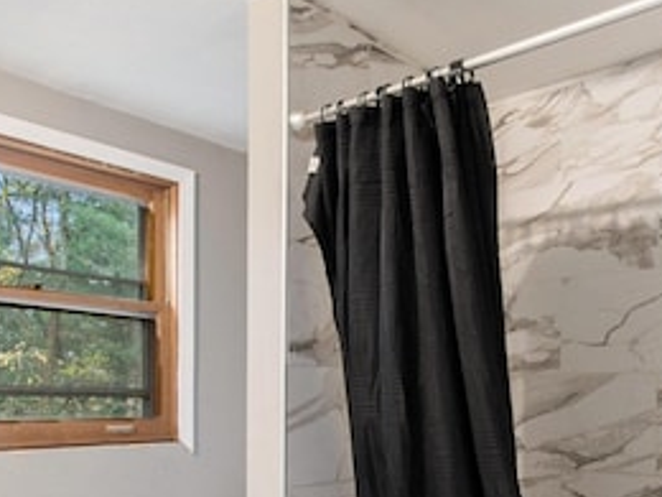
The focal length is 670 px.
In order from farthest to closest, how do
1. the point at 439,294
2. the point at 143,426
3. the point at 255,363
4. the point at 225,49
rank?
the point at 143,426 > the point at 225,49 > the point at 255,363 > the point at 439,294

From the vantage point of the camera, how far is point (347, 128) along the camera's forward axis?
1658 millimetres

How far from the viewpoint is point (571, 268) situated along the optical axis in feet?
6.89

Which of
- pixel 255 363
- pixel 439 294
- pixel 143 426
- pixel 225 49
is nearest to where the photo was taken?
pixel 439 294

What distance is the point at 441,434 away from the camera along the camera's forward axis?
1402 millimetres

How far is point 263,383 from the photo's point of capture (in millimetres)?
1688

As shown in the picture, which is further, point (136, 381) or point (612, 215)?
point (136, 381)

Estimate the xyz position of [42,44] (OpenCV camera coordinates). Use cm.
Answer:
(-83, -57, 226)

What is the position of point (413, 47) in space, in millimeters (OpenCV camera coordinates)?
(265, -579, 2132)

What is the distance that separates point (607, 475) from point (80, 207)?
208cm

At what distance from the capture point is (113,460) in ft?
8.13

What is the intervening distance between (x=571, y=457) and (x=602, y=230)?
716 millimetres

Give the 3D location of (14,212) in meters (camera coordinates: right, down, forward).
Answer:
(-1.06, -0.09, 2.52)

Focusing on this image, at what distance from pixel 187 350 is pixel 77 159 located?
78 cm

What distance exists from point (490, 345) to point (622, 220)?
846 mm

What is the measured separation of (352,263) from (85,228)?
1.44 metres

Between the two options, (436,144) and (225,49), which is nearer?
(436,144)

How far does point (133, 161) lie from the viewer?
8.93 feet

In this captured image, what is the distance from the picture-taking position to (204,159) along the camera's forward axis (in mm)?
2940

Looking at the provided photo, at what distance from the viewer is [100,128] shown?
266 centimetres

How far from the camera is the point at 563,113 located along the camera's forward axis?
87.7 inches

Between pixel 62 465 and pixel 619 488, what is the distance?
73.0 inches

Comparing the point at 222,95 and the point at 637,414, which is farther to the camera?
the point at 222,95
